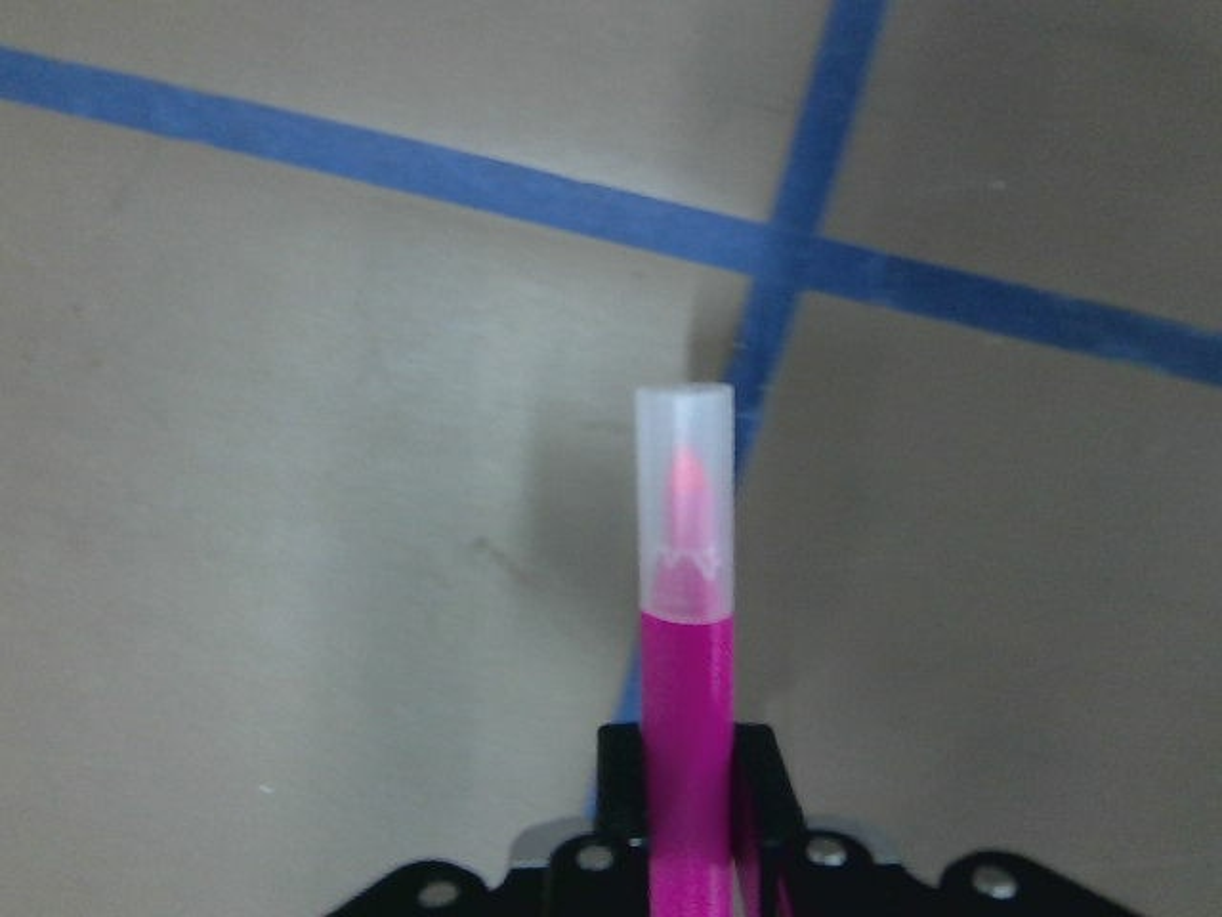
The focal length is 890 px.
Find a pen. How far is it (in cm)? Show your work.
Location: (684, 421)
Endpoints: (642, 650), (732, 650)
Apparent span = 732 − 642 = 90 px
True span ≈ 1.4 cm
Depth = focal length × true span ÷ apparent span = 890 × 1.4 ÷ 90 = 13.8 cm
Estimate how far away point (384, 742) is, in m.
0.20
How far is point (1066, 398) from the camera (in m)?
0.17
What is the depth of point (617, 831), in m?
0.12
